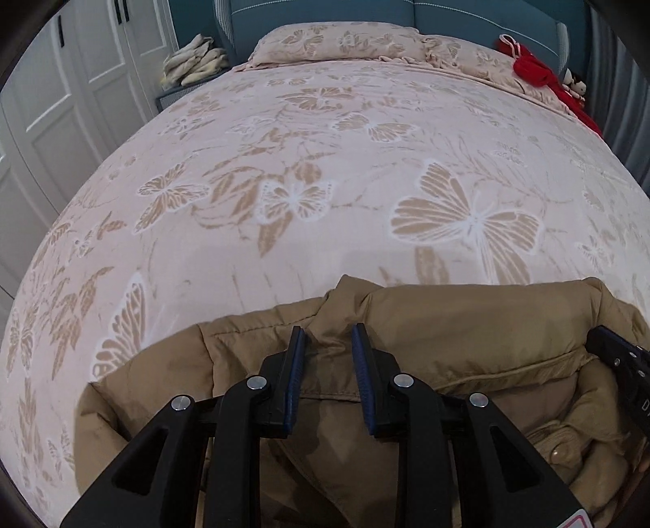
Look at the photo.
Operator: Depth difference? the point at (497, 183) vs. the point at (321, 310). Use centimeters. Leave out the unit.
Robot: 7.6
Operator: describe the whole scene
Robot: A wide-angle view looks across a bed with pale pink butterfly-print bedding and a blue-teal headboard. A tan padded garment lies at the near edge with black gripper fingers over it. White cupboard doors stand on the left and a grey-blue curtain hangs on the right.
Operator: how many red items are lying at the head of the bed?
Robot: There is one red item, near the right-hand pillow.
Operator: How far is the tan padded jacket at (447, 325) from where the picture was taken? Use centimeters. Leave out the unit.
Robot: 11.3
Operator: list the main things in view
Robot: bed, pillows, padded jacket, wardrobe, folded cloth, red item, curtain, grippers
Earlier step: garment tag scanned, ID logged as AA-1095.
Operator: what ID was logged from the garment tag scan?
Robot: AA-1095
